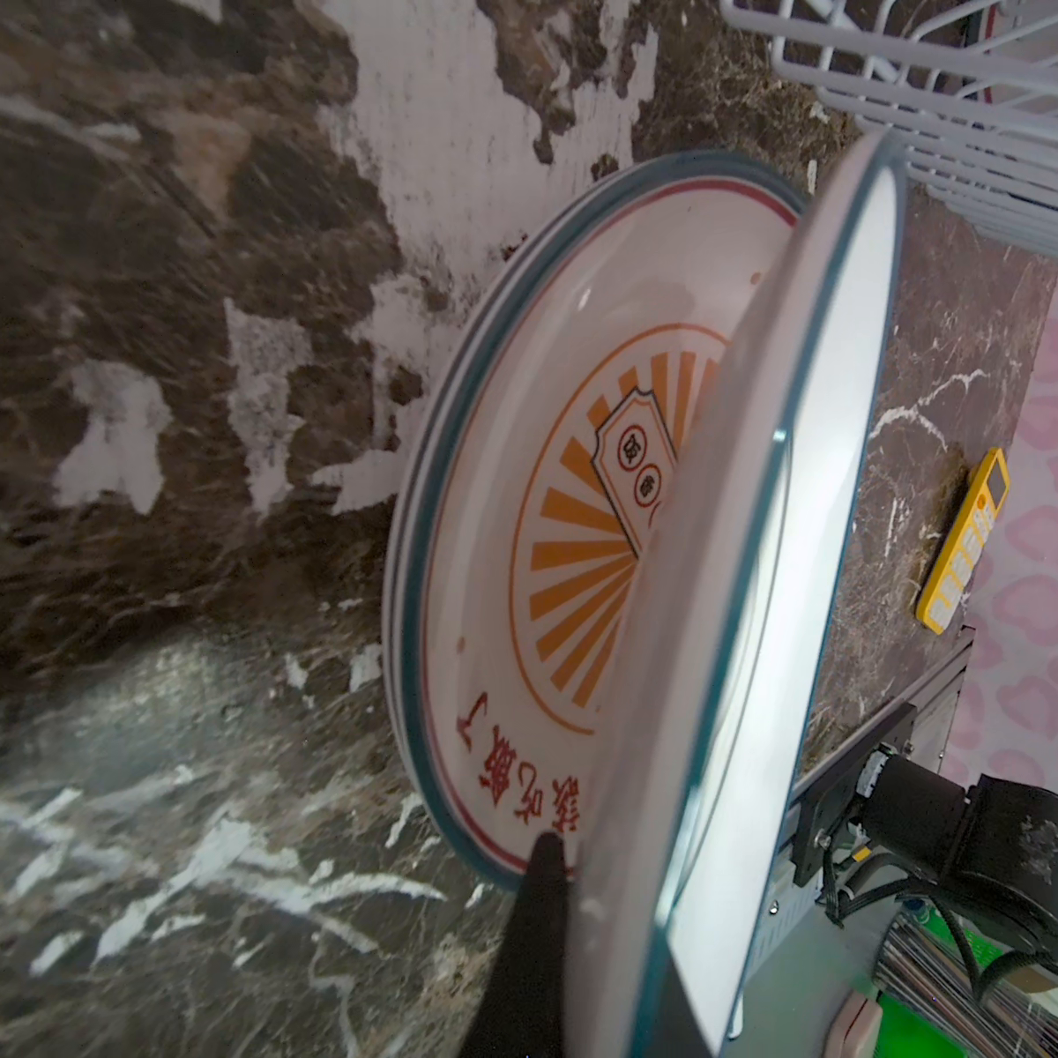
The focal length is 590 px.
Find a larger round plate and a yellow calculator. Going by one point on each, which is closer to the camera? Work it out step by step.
Larger round plate: pixel (575, 391), depth ≈ 14.7 cm
Yellow calculator: pixel (950, 575), depth ≈ 47.4 cm
Compare the depths: 14.7 < 47.4
Closer to the camera: larger round plate
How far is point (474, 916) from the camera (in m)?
0.192
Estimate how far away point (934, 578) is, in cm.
46.4
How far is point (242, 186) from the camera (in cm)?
10.3
